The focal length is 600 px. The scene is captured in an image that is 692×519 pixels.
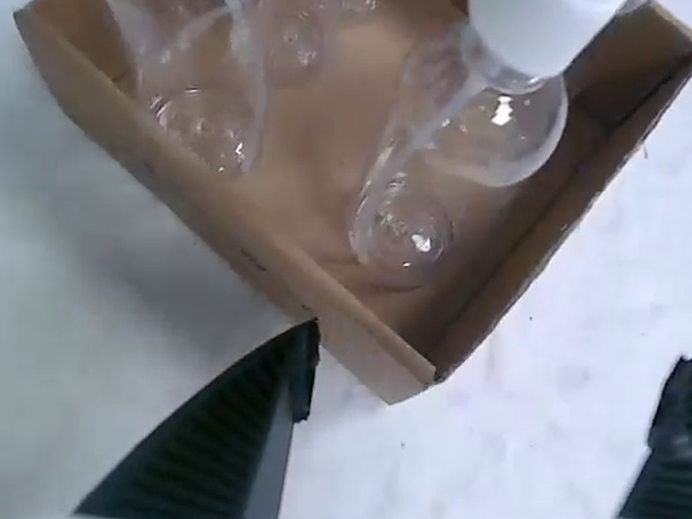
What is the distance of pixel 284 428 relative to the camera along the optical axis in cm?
11.5

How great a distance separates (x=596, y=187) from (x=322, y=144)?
0.339 ft

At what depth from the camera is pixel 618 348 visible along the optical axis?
0.742 ft

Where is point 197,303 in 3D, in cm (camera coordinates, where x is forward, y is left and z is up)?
(20.8, 5.0, -1.5)

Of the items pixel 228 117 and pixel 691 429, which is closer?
pixel 691 429

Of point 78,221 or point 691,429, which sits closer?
point 691,429

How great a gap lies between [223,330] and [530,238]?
11.6cm

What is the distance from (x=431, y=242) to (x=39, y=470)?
5.83 inches

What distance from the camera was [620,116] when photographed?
0.237 m

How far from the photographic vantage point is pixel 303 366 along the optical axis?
0.121m

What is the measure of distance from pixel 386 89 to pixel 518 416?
14.1cm

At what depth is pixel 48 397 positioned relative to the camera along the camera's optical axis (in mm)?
189

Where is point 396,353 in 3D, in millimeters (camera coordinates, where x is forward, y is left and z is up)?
(159, -13, -25)

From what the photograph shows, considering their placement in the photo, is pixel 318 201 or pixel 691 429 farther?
pixel 318 201

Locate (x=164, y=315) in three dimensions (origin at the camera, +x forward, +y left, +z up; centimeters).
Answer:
(20.5, 6.1, -1.9)

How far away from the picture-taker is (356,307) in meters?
0.161

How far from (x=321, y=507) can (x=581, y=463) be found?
92 millimetres

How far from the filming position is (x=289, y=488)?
0.190 m

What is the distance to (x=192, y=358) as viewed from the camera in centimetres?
20.1

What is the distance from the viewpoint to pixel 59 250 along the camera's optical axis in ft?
0.685
